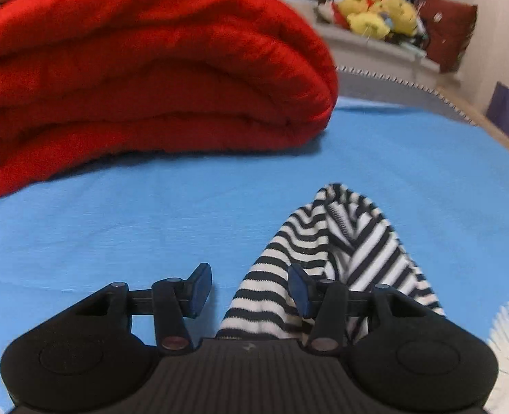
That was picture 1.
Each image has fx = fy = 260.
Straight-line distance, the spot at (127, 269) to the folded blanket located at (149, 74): 177 millimetres.
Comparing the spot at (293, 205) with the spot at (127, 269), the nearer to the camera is the spot at (127, 269).
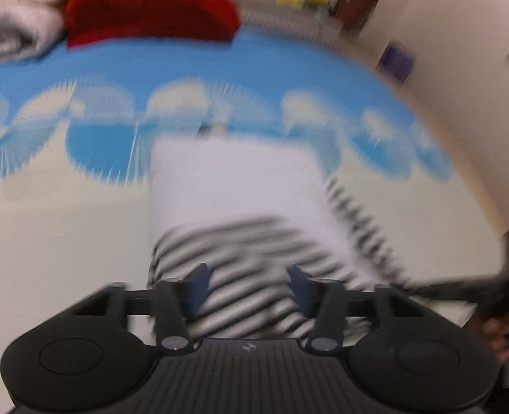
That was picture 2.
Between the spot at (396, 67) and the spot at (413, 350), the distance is 1683 millimetres.
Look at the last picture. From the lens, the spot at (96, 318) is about 62 millimetres away.
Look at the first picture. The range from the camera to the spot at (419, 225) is 261 millimetres.
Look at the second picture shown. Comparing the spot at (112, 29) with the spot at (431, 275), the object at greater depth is the spot at (112, 29).
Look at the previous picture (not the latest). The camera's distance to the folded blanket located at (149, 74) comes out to 199 millimetres.
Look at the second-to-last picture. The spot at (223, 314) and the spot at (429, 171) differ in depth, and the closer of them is the spot at (223, 314).
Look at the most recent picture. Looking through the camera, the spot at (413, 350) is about 50 millimetres away.
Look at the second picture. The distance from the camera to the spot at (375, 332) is 61 millimetres.
